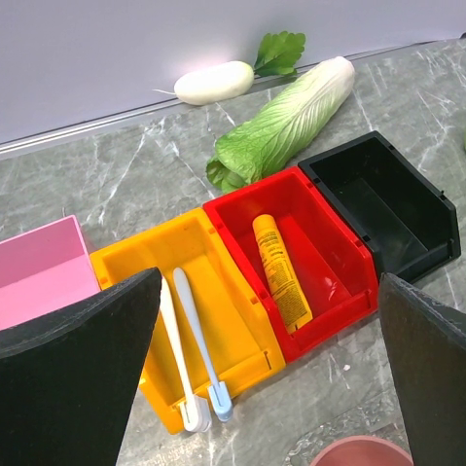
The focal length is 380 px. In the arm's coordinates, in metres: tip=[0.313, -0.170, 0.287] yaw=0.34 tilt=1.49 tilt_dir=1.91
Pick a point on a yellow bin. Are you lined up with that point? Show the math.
Yellow bin: at (240, 339)
Where the gripper would land if it went straight down: (262, 412)
Offset right in the image ~ -0.025 m
Offset up in the image ~ 0.069 m
Image right, in the arm's axes = (cos(yaw), sin(yaw)) = (cos(0.34), sin(0.34)) = (0.943, 0.333)
Image up, in the arm's axes = (-sin(yaw), cos(yaw)) = (-0.333, 0.943)
Move = offset right * image right + offset up * image up = -0.025 * (0.943, 0.333) + 0.069 * (-0.333, 0.943) = (-0.047, 0.057) m
New position = tip + move = (0.313, -0.170) + (-0.047, 0.057) = (0.266, -0.113) m
Length of the move = sqrt((-0.047)**2 + 0.057**2) = 0.074 m
Lined up (within 0.02 m)? 0.074 >= 0.02, so no
